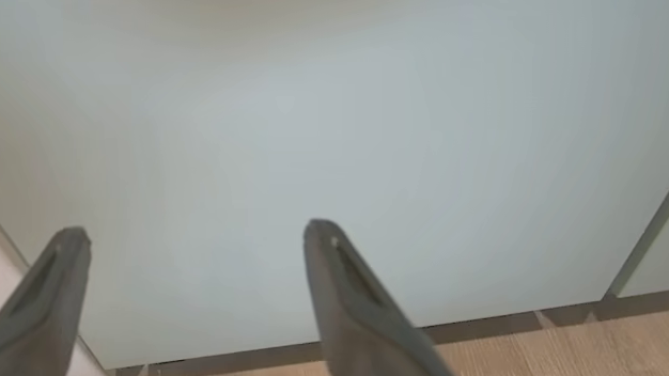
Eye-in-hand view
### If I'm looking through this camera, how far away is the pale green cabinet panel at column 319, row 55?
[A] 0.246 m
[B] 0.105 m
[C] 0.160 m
A

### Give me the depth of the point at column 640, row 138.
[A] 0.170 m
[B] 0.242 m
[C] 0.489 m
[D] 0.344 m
D

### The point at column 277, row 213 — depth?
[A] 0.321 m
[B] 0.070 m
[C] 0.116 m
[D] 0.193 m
A

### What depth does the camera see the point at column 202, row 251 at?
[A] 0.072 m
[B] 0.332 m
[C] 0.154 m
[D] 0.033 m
B

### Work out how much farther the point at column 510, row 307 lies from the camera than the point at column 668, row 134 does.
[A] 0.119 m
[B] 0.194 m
A

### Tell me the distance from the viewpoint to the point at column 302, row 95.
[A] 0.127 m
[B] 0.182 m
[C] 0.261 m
C

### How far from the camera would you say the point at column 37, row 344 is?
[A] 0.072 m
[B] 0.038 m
A

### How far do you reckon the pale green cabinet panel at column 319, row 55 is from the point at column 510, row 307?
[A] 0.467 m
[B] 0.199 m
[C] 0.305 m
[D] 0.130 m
C

